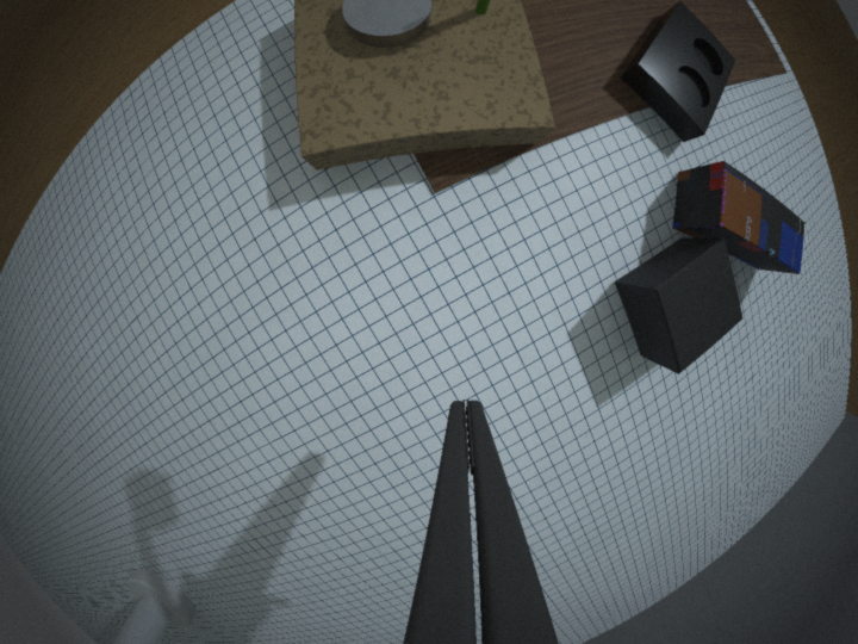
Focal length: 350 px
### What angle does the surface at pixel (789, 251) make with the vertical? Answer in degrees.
90°

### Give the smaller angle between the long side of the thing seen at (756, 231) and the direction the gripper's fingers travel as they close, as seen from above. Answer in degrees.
12°

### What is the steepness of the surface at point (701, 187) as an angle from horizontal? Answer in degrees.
90°

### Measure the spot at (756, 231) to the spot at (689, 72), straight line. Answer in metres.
0.121 m

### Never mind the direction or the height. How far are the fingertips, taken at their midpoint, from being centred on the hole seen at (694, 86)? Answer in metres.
0.244 m

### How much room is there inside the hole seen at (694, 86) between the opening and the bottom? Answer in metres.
0.006 m

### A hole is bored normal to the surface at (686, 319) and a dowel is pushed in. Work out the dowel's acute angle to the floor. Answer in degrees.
90°

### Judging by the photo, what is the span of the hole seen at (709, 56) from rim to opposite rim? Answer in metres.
0.032 m

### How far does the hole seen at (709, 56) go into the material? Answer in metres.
0.009 m

